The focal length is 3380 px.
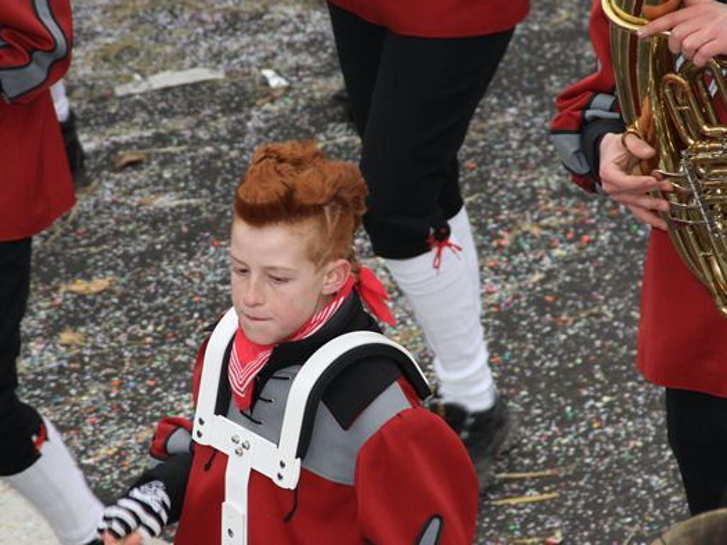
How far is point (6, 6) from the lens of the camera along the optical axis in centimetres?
654

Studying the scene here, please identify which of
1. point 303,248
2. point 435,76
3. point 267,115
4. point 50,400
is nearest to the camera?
point 303,248

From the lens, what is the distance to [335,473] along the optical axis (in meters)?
5.17

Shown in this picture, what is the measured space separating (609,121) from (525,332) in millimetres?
3526

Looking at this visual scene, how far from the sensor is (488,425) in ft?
27.5

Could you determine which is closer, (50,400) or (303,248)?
(303,248)

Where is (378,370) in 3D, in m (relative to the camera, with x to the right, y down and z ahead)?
(0.02, 0.15, 5.23)

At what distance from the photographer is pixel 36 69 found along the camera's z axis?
6.65 meters

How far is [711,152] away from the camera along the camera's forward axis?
5430 millimetres

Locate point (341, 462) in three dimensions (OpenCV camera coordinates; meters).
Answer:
(-0.03, 0.29, 5.16)

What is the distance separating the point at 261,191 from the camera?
17.2ft

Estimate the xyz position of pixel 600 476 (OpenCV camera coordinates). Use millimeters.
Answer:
(583, 503, 8331)

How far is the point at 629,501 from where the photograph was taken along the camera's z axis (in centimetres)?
813

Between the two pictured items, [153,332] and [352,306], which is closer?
[352,306]

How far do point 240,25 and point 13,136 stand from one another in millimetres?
6896

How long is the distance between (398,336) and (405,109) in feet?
7.05

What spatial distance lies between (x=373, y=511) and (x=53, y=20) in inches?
80.7

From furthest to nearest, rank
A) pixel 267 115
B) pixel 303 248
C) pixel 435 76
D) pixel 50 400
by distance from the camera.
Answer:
pixel 267 115 → pixel 50 400 → pixel 435 76 → pixel 303 248

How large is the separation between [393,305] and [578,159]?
12.9 feet

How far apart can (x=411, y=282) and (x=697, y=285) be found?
2.16 m

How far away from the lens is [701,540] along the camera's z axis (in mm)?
4046

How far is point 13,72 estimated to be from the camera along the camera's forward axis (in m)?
6.60

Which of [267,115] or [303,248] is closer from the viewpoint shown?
[303,248]
